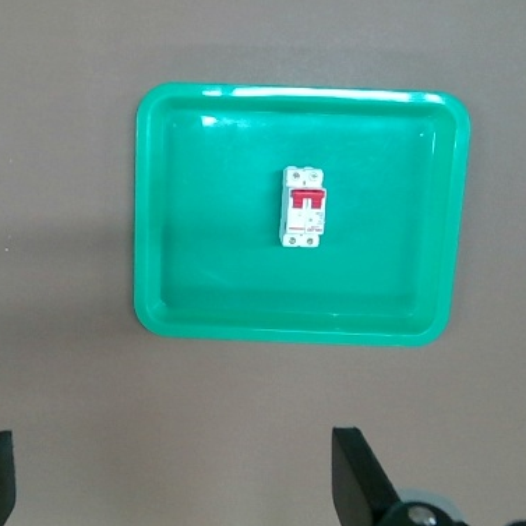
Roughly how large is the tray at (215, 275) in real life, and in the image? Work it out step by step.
Actual size ≈ 33.5 cm
Opposite edges: (135, 208), (460, 220)
Size in pixels = √((460 - 135)² + (220 - 208)²) = 325 px
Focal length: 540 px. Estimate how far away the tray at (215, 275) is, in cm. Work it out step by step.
Distance from the camera = focal length × actual size / size in pixels = 540 × 33.5 / 325 = 55.7 cm
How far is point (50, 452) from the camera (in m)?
0.640
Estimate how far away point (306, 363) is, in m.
0.607
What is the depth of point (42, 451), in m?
0.640
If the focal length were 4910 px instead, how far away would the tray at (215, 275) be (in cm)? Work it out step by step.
Distance from the camera = focal length × actual size / size in pixels = 4910 × 33.5 / 325 = 506.1 cm
